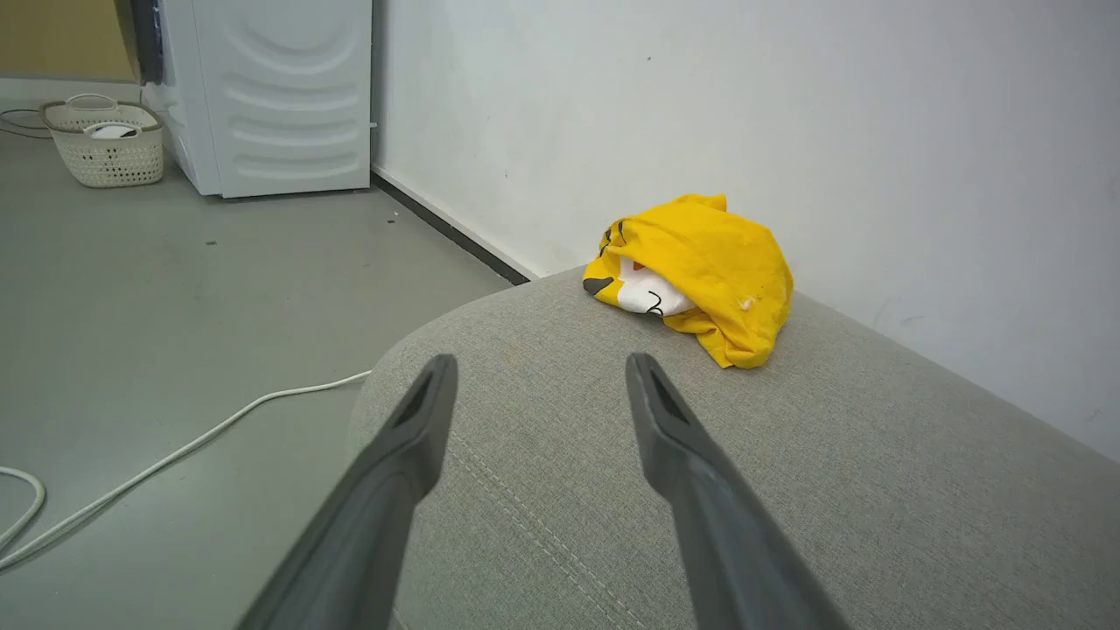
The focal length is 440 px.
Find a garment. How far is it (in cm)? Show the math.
Pixel: (701, 262)
Endpoints: (669, 326), (731, 213)
Size in the image = sqrt((731 - 669)^2 + (326 - 213)^2) = 129 px
Real size: about 11.6 cm
Depth = focal length * real size / size in the image = 440 * 11.6 / 129 = 39.6 cm
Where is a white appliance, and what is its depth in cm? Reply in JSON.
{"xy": [270, 88], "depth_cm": 115.4}
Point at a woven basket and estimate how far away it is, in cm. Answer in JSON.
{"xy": [106, 144], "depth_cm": 114.0}
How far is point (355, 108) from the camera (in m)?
1.334
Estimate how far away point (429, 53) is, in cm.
116.4
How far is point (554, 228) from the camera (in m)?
1.039
